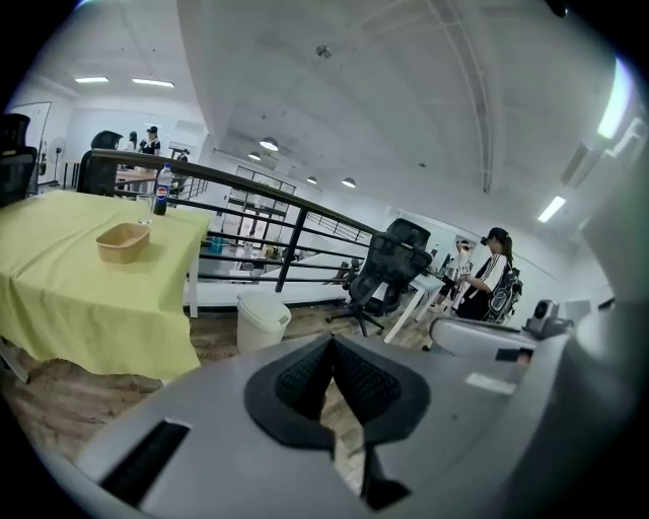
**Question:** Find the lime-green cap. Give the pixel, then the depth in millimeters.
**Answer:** no lime-green cap visible

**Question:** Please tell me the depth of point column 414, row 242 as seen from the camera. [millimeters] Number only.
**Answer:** 1065

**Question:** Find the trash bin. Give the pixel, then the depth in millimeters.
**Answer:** column 263, row 320, 721 millimetres

